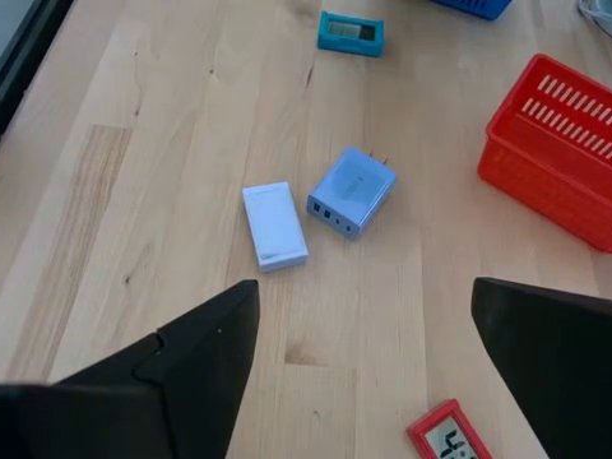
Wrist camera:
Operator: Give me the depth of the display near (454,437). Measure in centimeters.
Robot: The display near (454,437) sits about 25 cm away.
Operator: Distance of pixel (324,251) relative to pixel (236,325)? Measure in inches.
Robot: Looks like 9 in.
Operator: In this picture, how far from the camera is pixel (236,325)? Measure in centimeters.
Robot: 9 cm.
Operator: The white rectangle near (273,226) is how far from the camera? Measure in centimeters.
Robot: Looks like 30 cm.
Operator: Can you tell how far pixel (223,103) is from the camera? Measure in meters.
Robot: Around 0.36 m.
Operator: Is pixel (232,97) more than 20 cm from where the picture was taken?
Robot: Yes.
